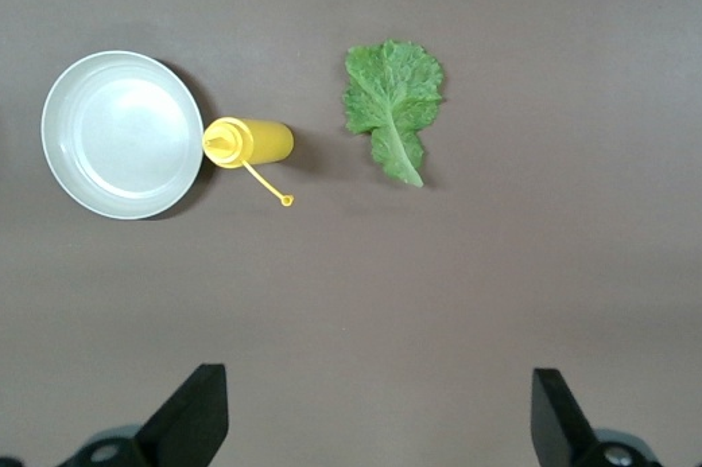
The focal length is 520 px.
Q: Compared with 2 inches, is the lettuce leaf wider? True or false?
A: true
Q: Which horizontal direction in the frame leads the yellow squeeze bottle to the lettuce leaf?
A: right
